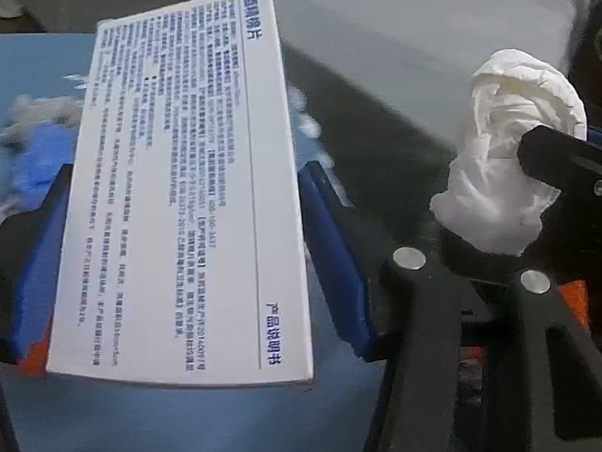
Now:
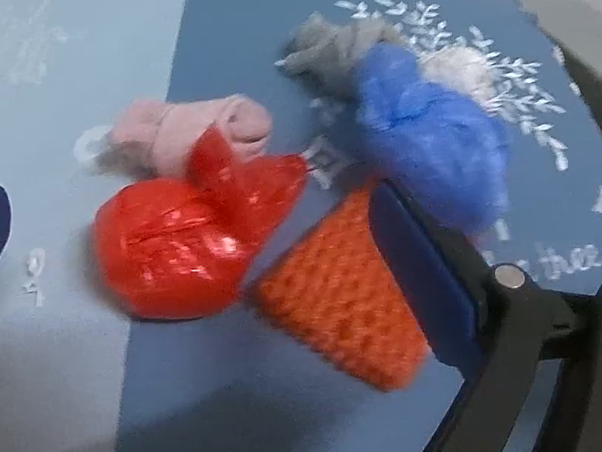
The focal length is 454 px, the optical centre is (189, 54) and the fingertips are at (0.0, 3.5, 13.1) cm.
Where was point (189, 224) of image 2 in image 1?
out of view
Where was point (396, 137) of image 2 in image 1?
[34, 197]
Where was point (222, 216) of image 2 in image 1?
out of view
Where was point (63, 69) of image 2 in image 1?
out of view
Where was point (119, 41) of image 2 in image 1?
out of view
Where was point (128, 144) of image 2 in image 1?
out of view
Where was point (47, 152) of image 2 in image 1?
out of view
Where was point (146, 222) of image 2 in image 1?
out of view
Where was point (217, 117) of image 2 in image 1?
out of view
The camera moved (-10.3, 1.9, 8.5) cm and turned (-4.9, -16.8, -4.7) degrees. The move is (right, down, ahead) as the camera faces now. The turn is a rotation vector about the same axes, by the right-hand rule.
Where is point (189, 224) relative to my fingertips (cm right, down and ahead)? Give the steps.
In image 1: out of view, so can't triangulate
Depth by eye ≈ 14.1 cm
Right of the camera ≈ 0.0 cm
Down from the camera ≈ 5.5 cm
From the fingertips = (right, down, depth) - fingertips = (0.0, 5.5, 14.1) - (0.0, 3.5, 13.1) = (0.0, 2.0, 1.0) cm
Would closing now pinch that exact spot? no
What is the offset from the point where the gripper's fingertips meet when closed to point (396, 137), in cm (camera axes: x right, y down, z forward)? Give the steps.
In image 1: (34, 197)
Lens distortion: too large to triangulate
Depth by eye ≈ 17.0 cm
Right of the camera ≈ 8.5 cm
Down from the camera ≈ 3.4 cm
From the fingertips = (right, down, depth) - fingertips = (8.5, 3.4, 17.0) - (0.0, 3.5, 13.1) = (8.5, -0.1, 3.9) cm
Would closing now pinch that exact spot? no
